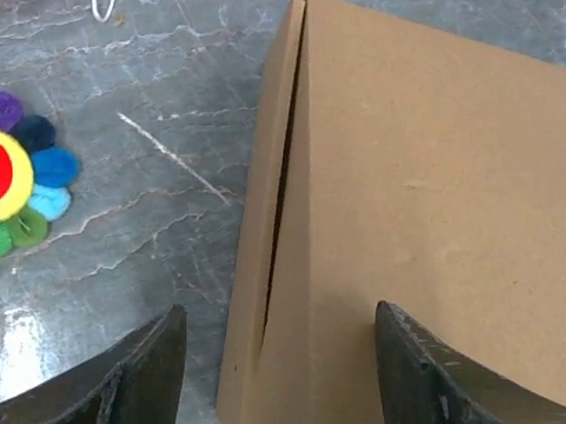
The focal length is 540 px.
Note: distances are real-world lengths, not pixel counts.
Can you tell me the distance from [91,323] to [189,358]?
1.88 inches

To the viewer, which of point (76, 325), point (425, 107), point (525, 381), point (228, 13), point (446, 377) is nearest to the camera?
point (446, 377)

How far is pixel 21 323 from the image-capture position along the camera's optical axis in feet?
0.774

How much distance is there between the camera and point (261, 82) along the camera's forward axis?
272 millimetres

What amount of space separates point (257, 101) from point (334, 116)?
0.323 ft

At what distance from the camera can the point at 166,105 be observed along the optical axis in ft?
0.883

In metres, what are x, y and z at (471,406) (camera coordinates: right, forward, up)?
(0.027, 0.076, -0.028)

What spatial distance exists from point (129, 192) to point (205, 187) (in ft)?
0.119

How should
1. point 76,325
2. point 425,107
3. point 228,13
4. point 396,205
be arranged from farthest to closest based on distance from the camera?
point 228,13
point 76,325
point 425,107
point 396,205

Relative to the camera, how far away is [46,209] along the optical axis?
23.8 centimetres

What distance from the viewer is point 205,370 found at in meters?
0.254

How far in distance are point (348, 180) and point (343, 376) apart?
65 millimetres

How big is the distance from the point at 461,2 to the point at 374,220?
0.218 m

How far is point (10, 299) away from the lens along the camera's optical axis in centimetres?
23.6

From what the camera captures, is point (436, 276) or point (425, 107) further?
point (425, 107)

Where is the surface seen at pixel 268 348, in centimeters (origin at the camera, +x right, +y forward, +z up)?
(-0.5, 16.6, -4.3)

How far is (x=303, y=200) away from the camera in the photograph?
17.3 cm

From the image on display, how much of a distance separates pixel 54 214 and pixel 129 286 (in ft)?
0.151

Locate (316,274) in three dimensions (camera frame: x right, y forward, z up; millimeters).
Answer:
(10, 154, -18)

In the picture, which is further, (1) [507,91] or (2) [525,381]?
(1) [507,91]

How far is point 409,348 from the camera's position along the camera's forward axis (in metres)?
0.108

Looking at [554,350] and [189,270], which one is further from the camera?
[189,270]

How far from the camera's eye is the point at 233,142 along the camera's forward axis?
0.905 feet
